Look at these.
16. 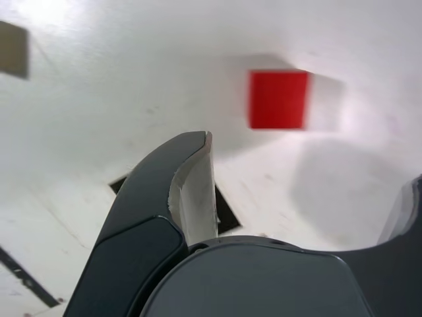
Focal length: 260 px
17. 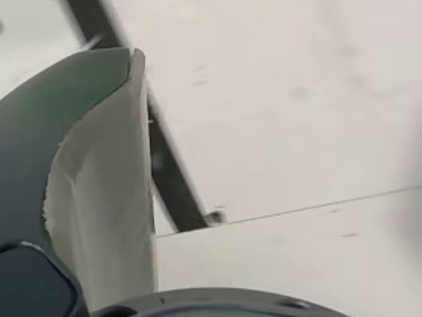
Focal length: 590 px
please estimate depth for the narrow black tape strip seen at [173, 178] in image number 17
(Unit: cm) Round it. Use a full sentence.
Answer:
The z-distance from the camera to the narrow black tape strip seen at [173, 178] in image number 17 is 31 centimetres.
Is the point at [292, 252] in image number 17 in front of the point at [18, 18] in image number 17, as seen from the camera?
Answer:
No.
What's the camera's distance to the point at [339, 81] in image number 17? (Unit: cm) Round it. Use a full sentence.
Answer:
The point at [339, 81] in image number 17 appears at a camera distance of 27 centimetres.
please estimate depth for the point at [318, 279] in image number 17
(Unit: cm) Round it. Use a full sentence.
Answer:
The distance between the camera and the point at [318, 279] in image number 17 comes out to 33 centimetres.
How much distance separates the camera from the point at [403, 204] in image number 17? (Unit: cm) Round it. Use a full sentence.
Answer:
Judging by eye, the point at [403, 204] in image number 17 is 30 centimetres from the camera.
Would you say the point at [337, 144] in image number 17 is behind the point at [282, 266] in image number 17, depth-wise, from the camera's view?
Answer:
No.
